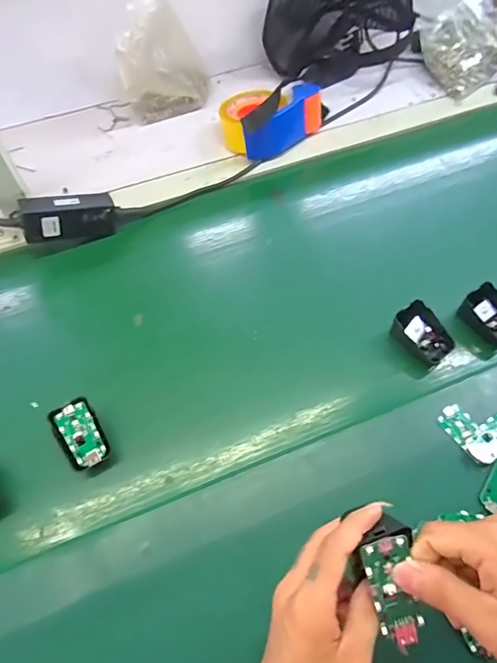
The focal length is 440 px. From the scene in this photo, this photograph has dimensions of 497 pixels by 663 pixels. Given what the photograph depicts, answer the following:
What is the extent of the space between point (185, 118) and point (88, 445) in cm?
57.8

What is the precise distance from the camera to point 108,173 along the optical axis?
682 mm

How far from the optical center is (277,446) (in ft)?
1.521

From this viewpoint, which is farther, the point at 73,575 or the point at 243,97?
the point at 243,97

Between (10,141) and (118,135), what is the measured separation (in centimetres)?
18.3

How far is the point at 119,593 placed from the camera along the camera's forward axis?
39.1 cm

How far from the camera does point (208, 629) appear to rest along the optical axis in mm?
389

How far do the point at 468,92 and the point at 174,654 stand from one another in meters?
0.890

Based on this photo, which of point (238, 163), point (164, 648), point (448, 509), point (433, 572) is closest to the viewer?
point (433, 572)

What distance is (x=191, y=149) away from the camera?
2.378 feet

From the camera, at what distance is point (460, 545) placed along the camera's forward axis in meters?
0.269

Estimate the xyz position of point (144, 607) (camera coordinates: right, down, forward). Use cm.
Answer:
(-9.2, 24.3, 39.0)

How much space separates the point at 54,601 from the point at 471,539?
1.153ft

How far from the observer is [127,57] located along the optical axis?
65.1 centimetres

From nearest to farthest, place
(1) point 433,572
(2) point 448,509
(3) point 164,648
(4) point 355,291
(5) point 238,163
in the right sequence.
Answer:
(1) point 433,572 < (3) point 164,648 < (2) point 448,509 < (5) point 238,163 < (4) point 355,291

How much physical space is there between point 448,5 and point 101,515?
930 mm

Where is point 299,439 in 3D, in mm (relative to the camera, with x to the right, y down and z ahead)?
(55, 114, 469)

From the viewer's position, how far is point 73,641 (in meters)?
0.375

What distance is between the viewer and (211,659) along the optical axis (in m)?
0.380

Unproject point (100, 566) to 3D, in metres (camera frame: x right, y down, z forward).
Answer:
(-0.134, 0.213, 0.400)

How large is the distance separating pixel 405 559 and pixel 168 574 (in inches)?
8.65

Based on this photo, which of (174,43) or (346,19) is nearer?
(174,43)
